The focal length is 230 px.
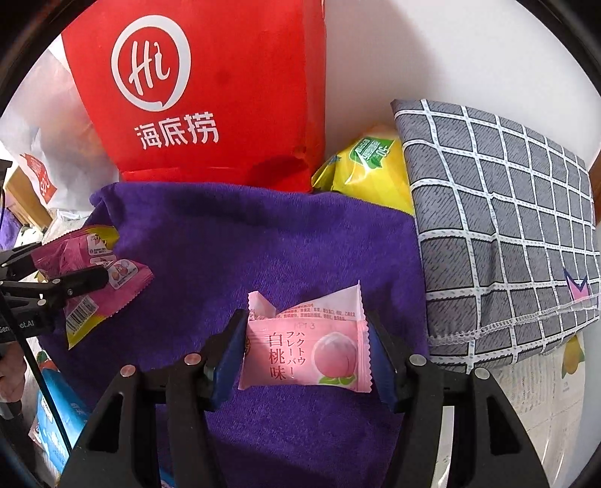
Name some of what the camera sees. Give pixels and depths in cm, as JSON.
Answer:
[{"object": "towel", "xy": [233, 240], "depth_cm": 18.5}, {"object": "yellow snack bag", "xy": [368, 169], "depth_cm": 17.1}, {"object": "grey checked cushion", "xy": [500, 233], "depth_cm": 13.6}]

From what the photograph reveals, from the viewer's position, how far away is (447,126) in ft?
0.502

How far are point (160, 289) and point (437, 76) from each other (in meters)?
0.334

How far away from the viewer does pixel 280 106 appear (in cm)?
12.4

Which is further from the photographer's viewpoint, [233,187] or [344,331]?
[233,187]

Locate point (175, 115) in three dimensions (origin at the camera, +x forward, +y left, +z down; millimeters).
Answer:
(131, 98, -106)

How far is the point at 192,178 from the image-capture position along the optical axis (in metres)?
0.186

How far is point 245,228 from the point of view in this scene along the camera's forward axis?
190mm

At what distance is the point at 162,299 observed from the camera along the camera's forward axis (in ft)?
0.529

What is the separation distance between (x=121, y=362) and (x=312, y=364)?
0.541 feet

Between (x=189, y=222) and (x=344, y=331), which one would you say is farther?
(x=189, y=222)

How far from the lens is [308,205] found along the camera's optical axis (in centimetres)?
17.1

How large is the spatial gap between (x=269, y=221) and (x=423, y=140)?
14.4 centimetres

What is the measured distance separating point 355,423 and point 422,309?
8.0 cm

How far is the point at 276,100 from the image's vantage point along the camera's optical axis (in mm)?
121

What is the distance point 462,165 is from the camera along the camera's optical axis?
0.490 ft

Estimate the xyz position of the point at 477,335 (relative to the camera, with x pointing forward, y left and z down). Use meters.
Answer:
(0.109, -0.108, 0.050)

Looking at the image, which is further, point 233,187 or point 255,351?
point 233,187
